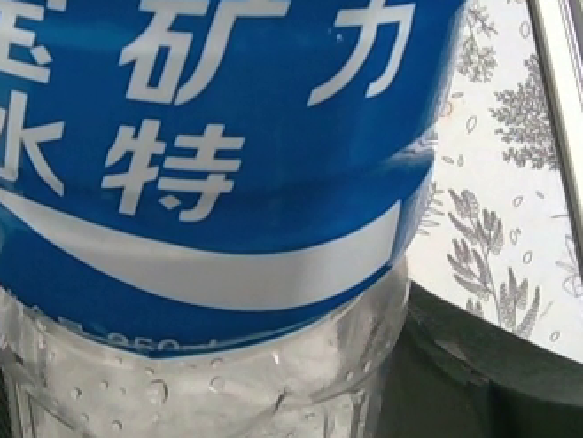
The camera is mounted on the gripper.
Give an estimate of the distance between the spot at (133, 217) and the label near (195, 89). (Unit: cm)
Answer: The segment joining the spot at (133, 217) and the label near (195, 89) has a length of 1.4 cm.
What's the distance from my viewpoint to the label near (195, 89) (cm)?
Answer: Along the camera's viewing axis, the label near (195, 89) is 5.8 cm out.
Estimate depth: the spot at (516, 250). (Unit: cm)
Answer: The distance between the lens and the spot at (516, 250) is 32.7 cm.
Estimate the camera's range to the spot at (133, 217). (Unit: cm)
Answer: Measured from the camera, the spot at (133, 217) is 6.4 cm away.
How far off is the spot at (107, 316) from the spot at (220, 210) (cm)?
Answer: As the crow flies, the spot at (220, 210) to the spot at (107, 316) is 1.8 cm.
Looking at this photo, what's the depth of the spot at (220, 210) (cm)?
Answer: From the lens, the spot at (220, 210) is about 6.5 cm away.
